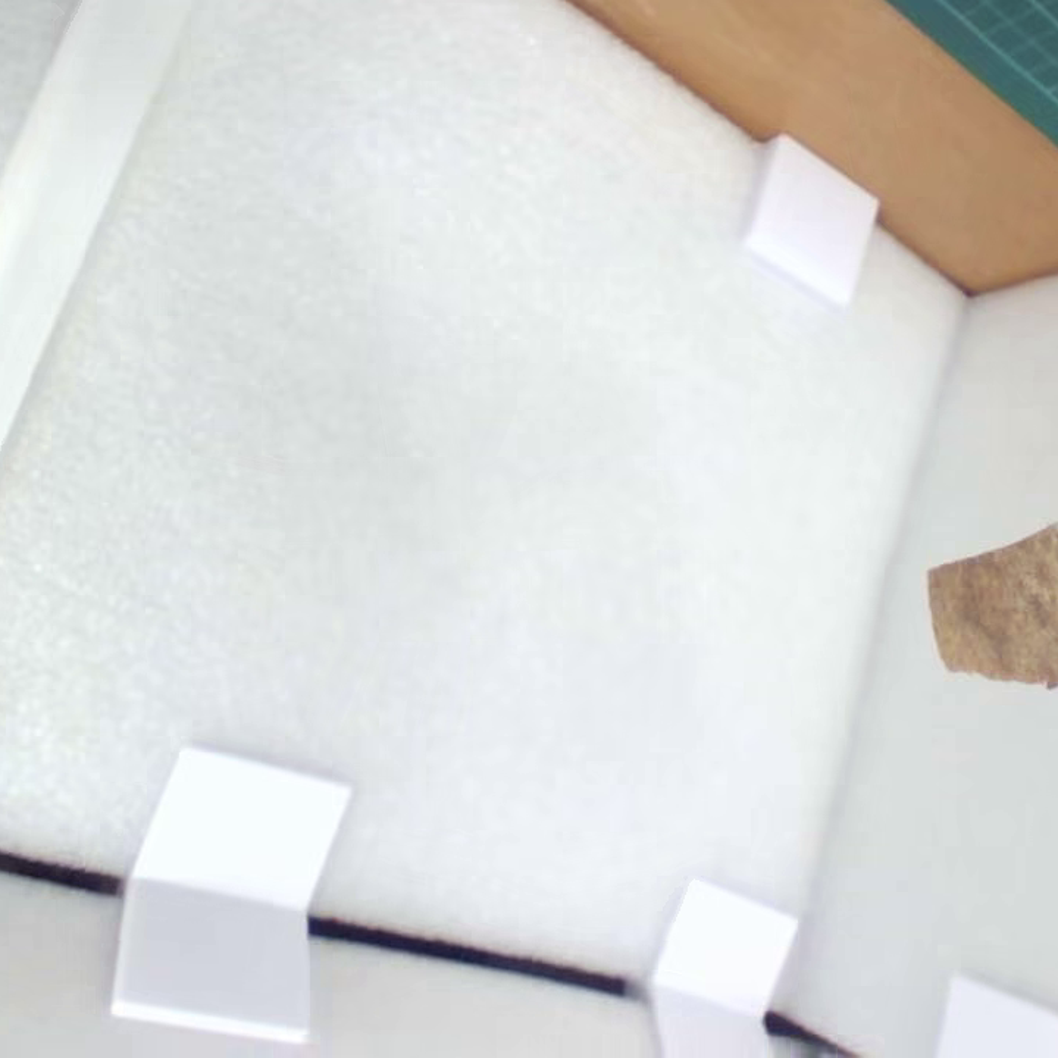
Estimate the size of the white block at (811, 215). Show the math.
Actual size ≈ 6.5 cm
Opposite edges: (780, 271), (838, 170)
Size in the image = √((838 - 780)² + (271 - 170)²) = 116 px
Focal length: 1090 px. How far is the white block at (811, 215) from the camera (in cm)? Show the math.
Depth = focal length · actual size / size in the image = 1090 · 6.5 / 116 = 61.1 cm
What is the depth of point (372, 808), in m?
0.49
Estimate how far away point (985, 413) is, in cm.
61.8
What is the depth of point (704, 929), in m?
0.57
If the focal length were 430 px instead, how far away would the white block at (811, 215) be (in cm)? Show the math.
Depth = focal length · actual size / size in the image = 430 · 6.5 / 116 = 24.1 cm
